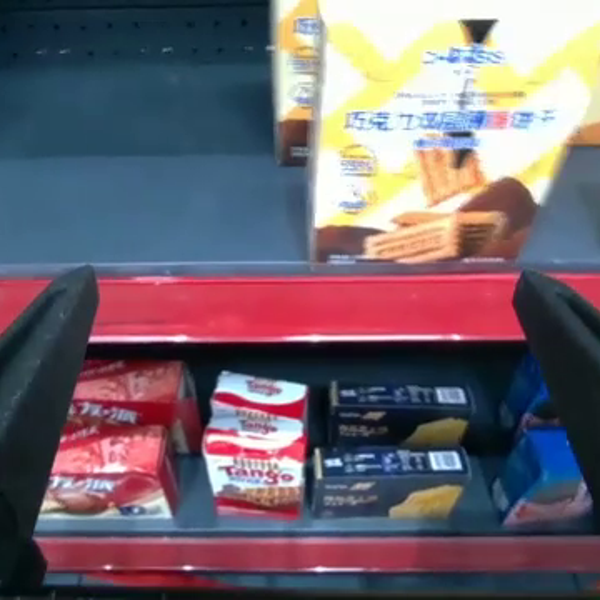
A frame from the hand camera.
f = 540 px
Which image half, left or right, should the arm drop a lid in so it is on the other side from the blue box at (549, 469)?
[A] right
[B] left
Answer: B
Which half of the photo could be discarded by mistake without losing the dark box at (399, 457), right or left?
[A] right
[B] left
Answer: B
